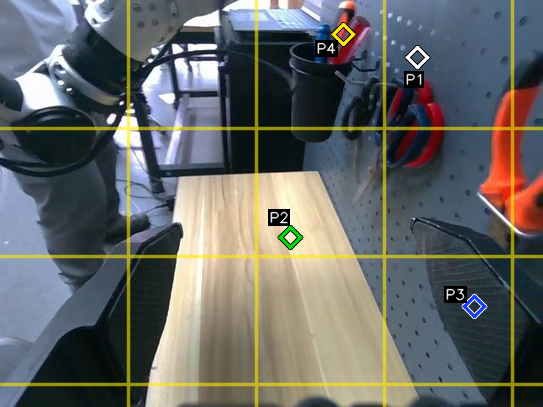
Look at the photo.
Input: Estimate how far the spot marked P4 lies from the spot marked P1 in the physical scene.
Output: 11.8 cm
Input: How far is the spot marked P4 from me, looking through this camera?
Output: 39.8 cm
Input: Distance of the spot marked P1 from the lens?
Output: 31.4 cm
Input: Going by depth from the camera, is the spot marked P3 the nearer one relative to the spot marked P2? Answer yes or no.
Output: Yes
